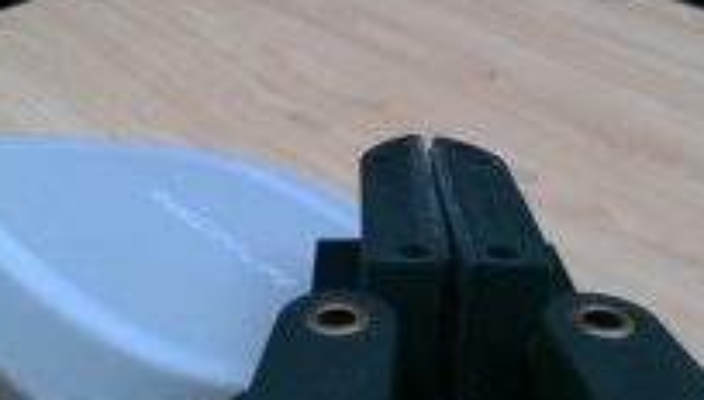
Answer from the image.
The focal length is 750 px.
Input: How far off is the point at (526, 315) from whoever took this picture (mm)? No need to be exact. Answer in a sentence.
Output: From the look of it, the point at (526, 315) is 78 millimetres from the camera.
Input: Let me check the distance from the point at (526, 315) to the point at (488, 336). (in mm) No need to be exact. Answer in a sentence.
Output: Between the point at (526, 315) and the point at (488, 336), the distance is 4 millimetres.
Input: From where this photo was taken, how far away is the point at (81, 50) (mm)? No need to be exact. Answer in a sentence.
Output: Along the camera's viewing axis, the point at (81, 50) is 440 millimetres out.
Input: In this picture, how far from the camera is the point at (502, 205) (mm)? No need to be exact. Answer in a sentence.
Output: From the look of it, the point at (502, 205) is 90 millimetres from the camera.
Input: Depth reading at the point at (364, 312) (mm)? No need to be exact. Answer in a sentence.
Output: The distance between the lens and the point at (364, 312) is 74 millimetres.
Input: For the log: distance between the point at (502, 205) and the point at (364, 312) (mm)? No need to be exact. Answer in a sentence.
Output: The point at (502, 205) and the point at (364, 312) are 25 millimetres apart.
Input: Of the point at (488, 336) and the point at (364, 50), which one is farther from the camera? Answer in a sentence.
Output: Looking at the point at (364, 50) and the point at (488, 336), the one further back is the point at (364, 50).
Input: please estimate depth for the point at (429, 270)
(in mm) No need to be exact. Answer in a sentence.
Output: The distance between the lens and the point at (429, 270) is 79 millimetres.
